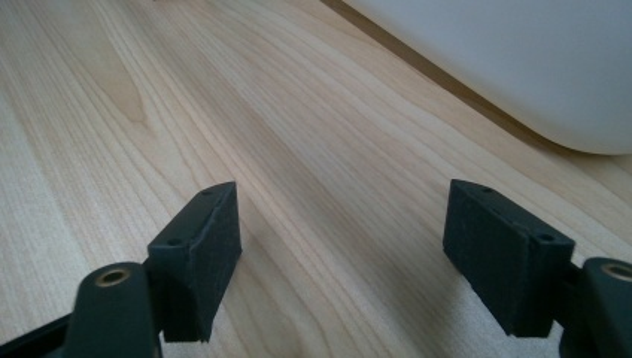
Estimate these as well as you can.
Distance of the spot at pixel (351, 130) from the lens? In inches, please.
5.1 in

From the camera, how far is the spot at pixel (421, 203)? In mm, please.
113 mm

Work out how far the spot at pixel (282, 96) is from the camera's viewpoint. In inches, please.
5.5 in

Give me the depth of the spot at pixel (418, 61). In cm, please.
14.9 cm

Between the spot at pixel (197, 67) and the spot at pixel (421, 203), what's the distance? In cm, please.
11.4 cm

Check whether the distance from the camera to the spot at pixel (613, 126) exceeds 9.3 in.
no

